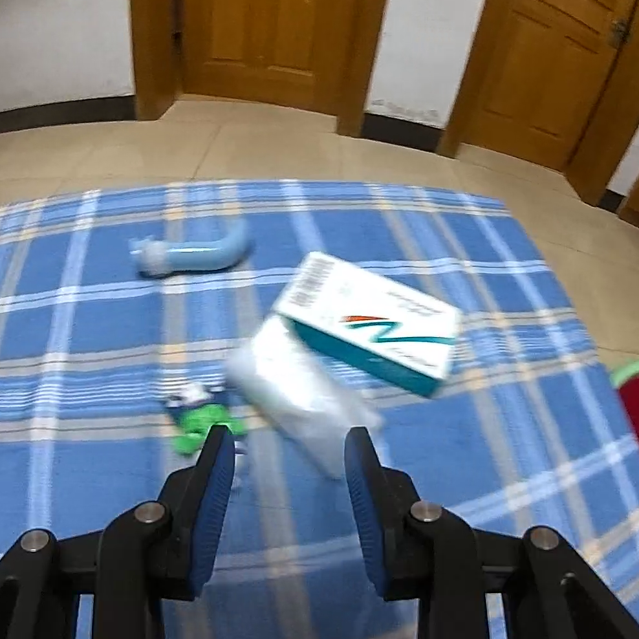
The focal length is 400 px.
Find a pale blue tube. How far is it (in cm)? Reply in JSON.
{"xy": [161, 259], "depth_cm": 20.8}
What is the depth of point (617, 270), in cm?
126.2
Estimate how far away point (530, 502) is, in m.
0.158
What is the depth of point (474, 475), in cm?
16.6
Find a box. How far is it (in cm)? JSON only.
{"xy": [351, 314], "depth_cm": 19.1}
